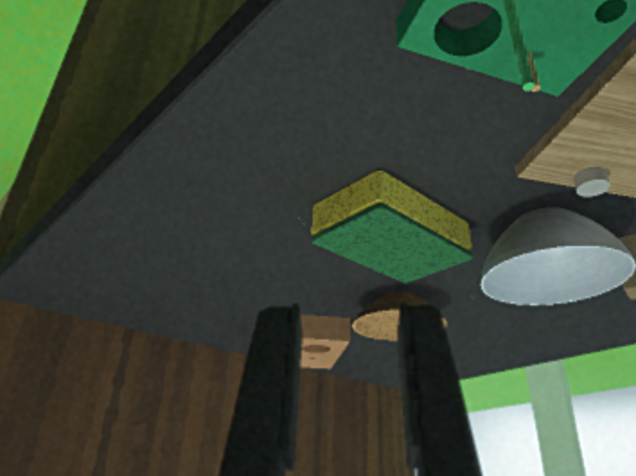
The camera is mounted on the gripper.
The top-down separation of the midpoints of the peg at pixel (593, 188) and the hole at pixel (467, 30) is 17.5 centimetres.
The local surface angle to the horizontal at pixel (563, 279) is 62 degrees.
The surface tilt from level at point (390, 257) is 0 degrees.
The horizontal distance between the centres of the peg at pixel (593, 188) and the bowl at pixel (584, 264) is 8.4 centimetres.
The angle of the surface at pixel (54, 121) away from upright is 0 degrees.
